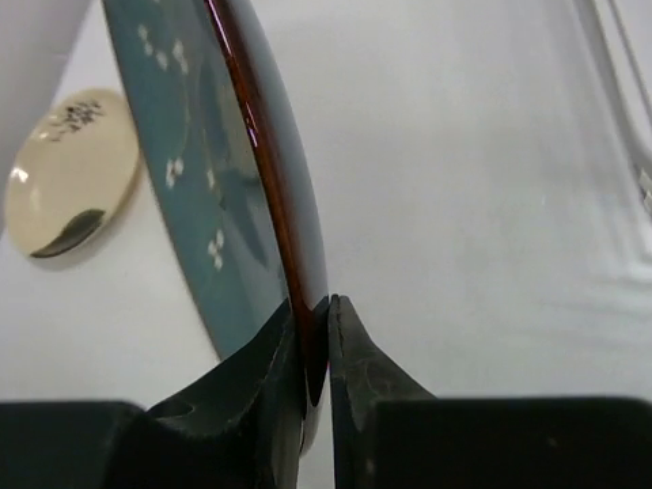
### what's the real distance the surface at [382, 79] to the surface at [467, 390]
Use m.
approx 0.200 m

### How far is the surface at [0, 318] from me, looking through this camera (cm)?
Close to 45.2 cm.

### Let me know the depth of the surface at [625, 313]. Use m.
Approximately 0.241 m.

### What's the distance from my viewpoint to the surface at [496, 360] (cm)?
It's roughly 26.1 cm from the lens.

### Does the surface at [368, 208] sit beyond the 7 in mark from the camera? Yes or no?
yes

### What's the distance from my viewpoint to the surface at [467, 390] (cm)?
26.2 cm from the camera.

